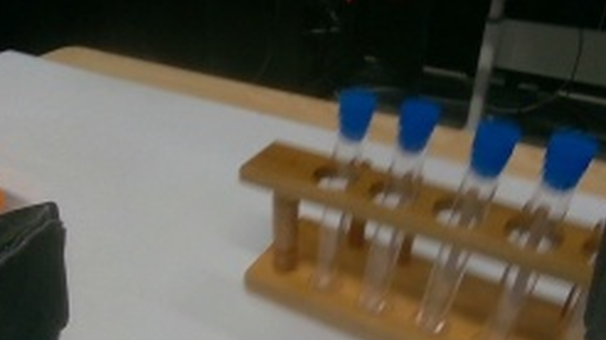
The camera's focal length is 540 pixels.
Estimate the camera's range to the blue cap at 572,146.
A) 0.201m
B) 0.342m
A
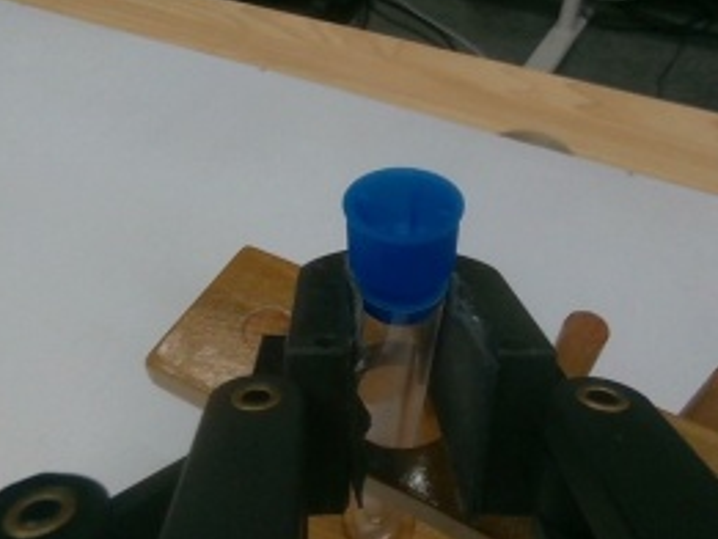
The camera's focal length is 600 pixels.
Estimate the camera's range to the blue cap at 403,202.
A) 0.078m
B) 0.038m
A
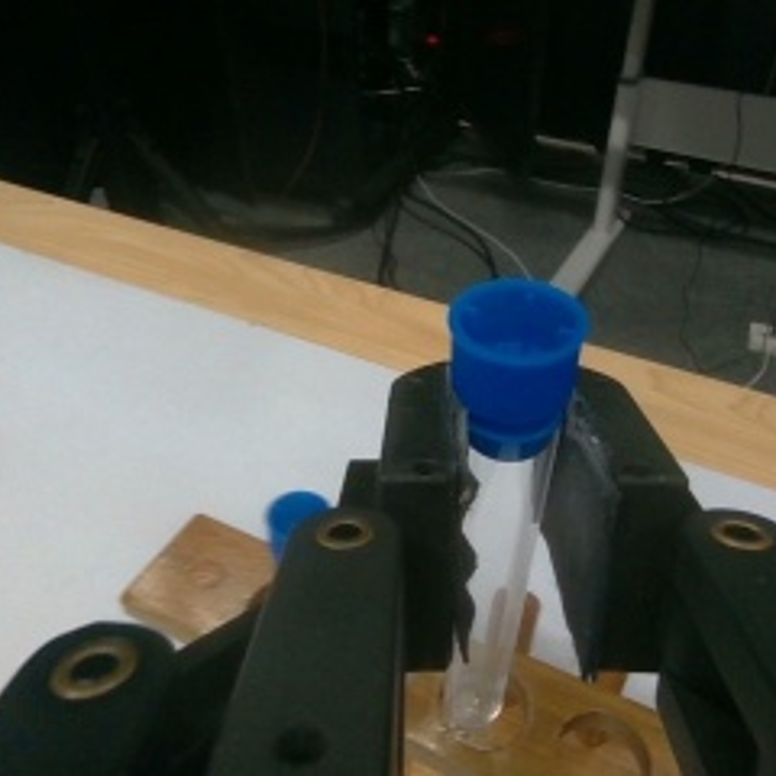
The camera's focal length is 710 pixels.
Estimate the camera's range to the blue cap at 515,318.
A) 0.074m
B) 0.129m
A
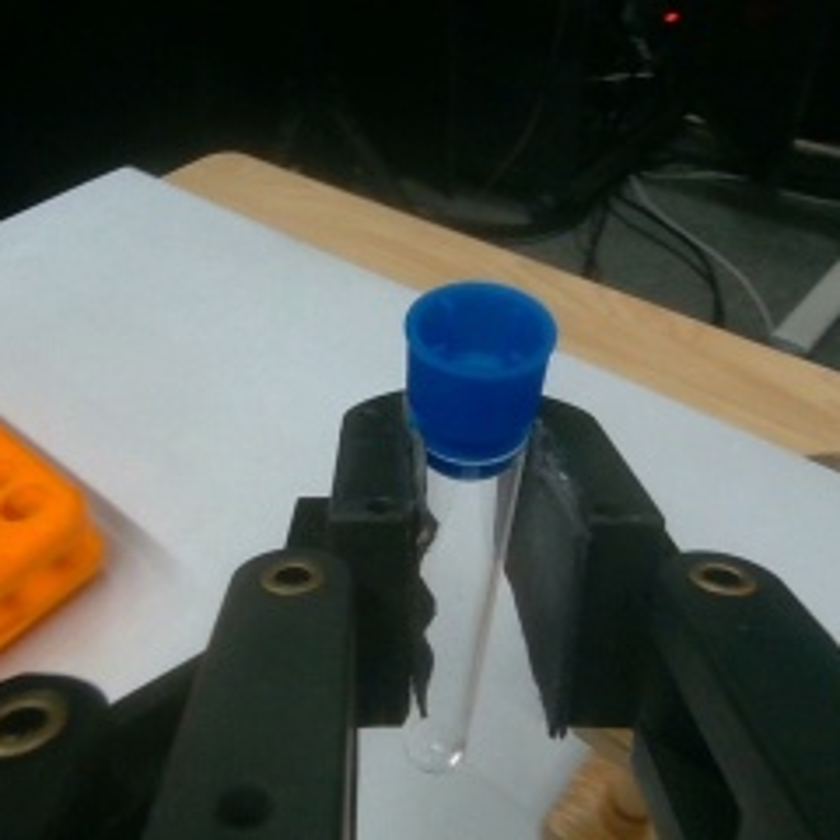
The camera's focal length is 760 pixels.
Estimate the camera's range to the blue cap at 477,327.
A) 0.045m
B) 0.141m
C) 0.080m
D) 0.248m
C
